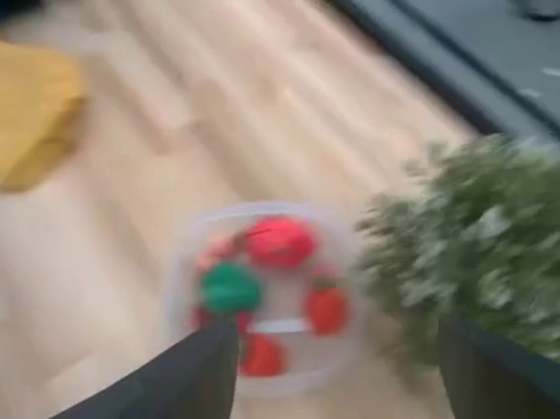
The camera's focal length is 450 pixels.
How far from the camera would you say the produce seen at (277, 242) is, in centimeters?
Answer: approximately 40.5 centimeters
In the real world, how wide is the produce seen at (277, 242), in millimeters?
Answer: approximately 64 millimeters
